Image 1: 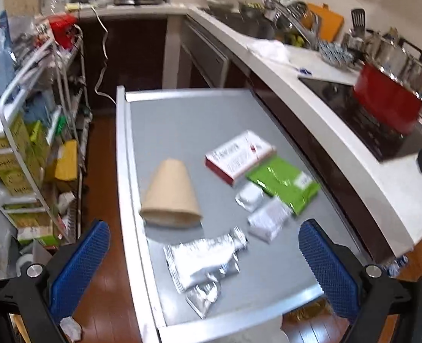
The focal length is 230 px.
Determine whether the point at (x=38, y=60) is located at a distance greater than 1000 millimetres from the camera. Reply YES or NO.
NO.

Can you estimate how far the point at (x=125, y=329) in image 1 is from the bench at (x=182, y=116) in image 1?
827 millimetres.

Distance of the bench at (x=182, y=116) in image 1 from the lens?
514 millimetres.

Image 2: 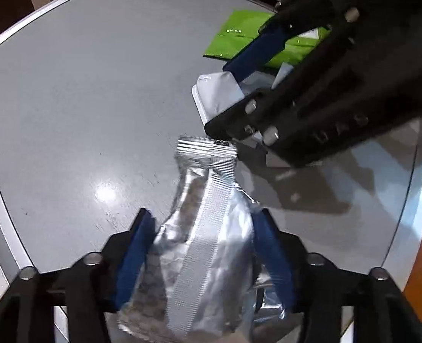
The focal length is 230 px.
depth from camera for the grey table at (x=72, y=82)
162 millimetres.

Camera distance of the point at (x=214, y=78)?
156 millimetres.

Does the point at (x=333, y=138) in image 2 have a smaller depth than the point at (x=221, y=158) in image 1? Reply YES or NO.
YES.

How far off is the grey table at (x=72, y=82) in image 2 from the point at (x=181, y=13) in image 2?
143 millimetres.

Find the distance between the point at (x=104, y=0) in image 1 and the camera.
951 millimetres.

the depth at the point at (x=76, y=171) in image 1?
803 millimetres.

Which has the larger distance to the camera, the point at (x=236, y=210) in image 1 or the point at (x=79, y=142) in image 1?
The point at (x=79, y=142) in image 1.

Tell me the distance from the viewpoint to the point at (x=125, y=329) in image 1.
726 millimetres.

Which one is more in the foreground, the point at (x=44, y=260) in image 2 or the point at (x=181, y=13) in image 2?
The point at (x=44, y=260) in image 2.

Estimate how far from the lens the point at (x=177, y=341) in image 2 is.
83 millimetres.

